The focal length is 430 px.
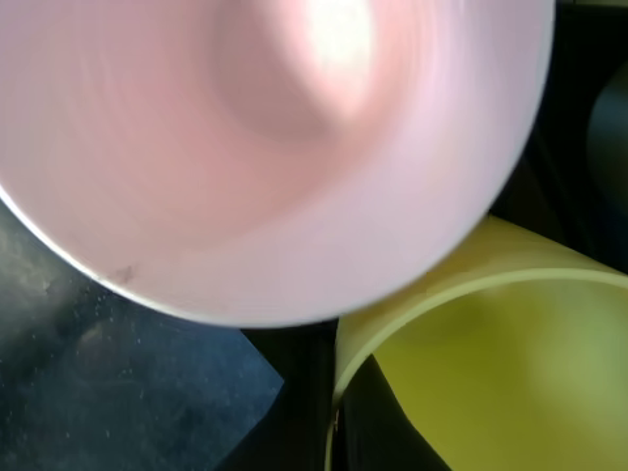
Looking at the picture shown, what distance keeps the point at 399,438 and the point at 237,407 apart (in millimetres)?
135

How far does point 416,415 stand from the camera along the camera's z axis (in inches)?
4.78

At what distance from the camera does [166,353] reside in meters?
0.171

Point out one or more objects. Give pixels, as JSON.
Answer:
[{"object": "pale pink plastic cup", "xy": [230, 144]}, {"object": "tilted yellow plastic cup", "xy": [531, 366]}]

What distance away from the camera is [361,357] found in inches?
2.94

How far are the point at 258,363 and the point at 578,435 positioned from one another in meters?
0.111

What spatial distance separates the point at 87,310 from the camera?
0.537ft

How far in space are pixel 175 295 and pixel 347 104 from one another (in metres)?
0.080

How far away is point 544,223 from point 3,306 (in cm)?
20.1

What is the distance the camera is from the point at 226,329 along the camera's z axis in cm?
16.6

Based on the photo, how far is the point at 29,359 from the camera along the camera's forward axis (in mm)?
172

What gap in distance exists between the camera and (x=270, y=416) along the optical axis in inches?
2.60

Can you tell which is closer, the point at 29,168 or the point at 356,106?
the point at 29,168

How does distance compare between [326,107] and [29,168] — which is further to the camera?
[326,107]

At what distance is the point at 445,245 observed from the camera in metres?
0.063

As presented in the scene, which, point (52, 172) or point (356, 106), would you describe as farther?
point (356, 106)

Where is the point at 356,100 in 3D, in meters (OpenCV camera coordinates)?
(0.012, -0.038, 0.119)

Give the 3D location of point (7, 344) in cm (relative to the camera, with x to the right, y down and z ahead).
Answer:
(-12.4, 4.4, 16.9)
